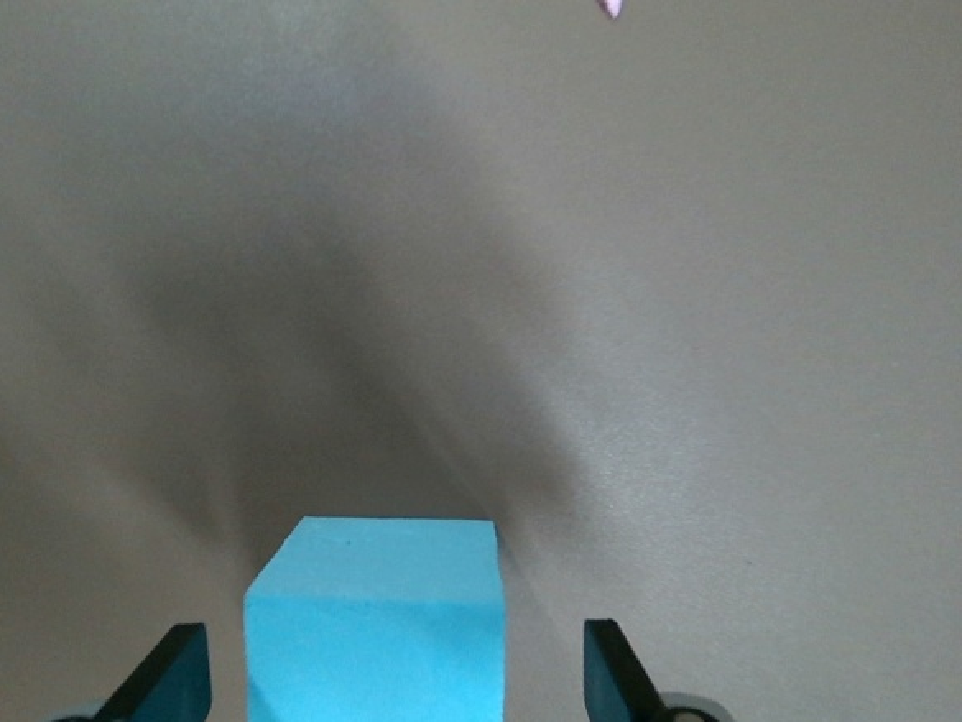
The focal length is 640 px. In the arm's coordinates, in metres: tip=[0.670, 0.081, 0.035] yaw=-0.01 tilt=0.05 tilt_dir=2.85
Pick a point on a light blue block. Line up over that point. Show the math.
Light blue block: at (374, 650)
Spot straight below the gripper: (397, 629)
Offset right in the picture ≈ -0.003 m
Offset up in the picture ≈ 0.005 m, ignoring height (the point only appears below the landing spot because of the viewpoint)
Picture right, in the arm's axes = (cos(yaw), sin(yaw)) = (cos(-0.01), sin(-0.01)) = (1.000, -0.010)
Picture up, in the arm's axes = (-sin(yaw), cos(yaw)) = (0.010, 1.000)
Move = offset right × picture right + offset up × picture up = -0.003 × (1.000, -0.010) + 0.005 × (0.010, 1.000) = (-0.003, 0.005) m
Target = tip + move = (0.670, 0.081) + (-0.003, 0.005) = (0.667, 0.086) m
Distance to move = √((-0.003)² + 0.005²) = 0.006 m
Lined up before the move (within 0.02 m)? 0.006 < 0.02, so yes
